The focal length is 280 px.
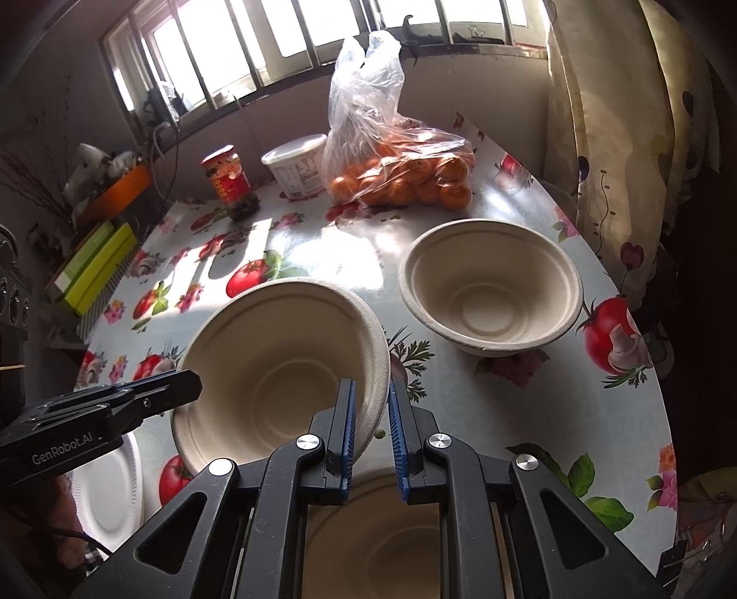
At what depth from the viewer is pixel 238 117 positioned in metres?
0.503

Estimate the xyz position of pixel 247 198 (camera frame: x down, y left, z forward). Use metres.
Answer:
(-0.208, 0.219, 0.451)

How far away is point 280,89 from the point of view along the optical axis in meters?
0.461

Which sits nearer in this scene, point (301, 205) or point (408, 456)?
point (408, 456)

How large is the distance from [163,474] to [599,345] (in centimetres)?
39.5

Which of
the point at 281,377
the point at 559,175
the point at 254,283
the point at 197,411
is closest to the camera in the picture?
the point at 197,411

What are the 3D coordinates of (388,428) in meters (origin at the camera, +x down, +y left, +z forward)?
(0.077, -0.014, 0.179)

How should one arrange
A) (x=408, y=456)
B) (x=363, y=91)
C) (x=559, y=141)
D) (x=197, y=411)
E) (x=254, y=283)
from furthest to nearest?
(x=559, y=141) > (x=254, y=283) > (x=363, y=91) > (x=197, y=411) > (x=408, y=456)

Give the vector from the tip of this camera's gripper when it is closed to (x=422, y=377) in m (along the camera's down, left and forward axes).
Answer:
(0.010, -0.038, 0.068)

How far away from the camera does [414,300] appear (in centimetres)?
17.4

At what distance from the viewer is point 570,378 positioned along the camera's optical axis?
0.532 feet

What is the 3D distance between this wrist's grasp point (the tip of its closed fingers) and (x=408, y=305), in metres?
0.063

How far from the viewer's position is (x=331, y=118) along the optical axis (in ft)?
1.040

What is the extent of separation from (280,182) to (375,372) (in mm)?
431

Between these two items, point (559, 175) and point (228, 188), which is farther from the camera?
point (559, 175)

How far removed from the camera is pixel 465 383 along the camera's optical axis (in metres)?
0.186

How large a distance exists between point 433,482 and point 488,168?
420mm

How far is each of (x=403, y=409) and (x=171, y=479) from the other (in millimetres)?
237

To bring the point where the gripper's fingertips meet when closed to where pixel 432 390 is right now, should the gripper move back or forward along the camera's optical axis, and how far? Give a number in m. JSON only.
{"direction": "forward", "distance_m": 0.060}

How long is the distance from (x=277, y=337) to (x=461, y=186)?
0.868ft

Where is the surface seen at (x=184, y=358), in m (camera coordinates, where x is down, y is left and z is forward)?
(0.029, 0.117, 0.152)

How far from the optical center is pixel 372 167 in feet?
1.125

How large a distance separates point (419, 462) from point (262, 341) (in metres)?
0.141

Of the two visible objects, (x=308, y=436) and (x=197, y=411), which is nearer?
(x=308, y=436)

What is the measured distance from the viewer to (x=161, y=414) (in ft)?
0.743

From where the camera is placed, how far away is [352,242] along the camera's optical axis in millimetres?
324

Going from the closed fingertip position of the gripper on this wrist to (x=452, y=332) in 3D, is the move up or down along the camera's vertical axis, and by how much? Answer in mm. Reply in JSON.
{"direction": "up", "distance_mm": 26}
